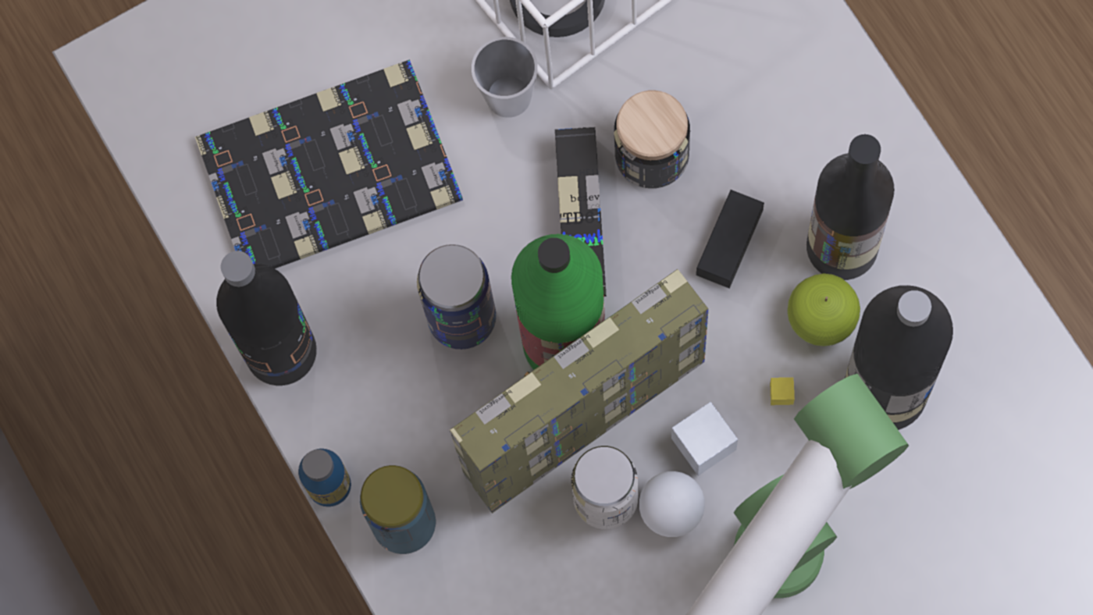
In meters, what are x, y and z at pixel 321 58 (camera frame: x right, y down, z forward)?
(-0.245, -0.270, 2.795)

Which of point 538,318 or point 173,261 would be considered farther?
point 173,261

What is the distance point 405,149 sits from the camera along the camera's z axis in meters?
2.750

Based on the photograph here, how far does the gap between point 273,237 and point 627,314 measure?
0.444 metres

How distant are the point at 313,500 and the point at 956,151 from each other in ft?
4.012

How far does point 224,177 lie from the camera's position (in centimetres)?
274.9

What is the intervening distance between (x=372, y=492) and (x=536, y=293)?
0.263 m

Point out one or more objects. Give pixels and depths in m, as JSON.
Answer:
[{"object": "bottle", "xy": [325, 477], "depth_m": 2.567}, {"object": "box", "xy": [730, 239], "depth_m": 2.691}]

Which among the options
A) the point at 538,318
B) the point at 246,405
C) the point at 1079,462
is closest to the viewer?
the point at 538,318

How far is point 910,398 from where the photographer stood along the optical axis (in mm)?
2527

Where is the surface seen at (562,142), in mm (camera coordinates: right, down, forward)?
(17, -174, 2716)

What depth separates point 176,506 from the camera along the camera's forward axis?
338.9 centimetres

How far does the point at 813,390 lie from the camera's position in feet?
8.759

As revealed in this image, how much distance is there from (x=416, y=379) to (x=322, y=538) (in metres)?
0.733

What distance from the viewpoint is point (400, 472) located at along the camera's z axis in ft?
8.270

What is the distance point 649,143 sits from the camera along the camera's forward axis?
2647mm

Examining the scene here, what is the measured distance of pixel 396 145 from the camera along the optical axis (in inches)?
108.32

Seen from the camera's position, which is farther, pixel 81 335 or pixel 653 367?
pixel 81 335
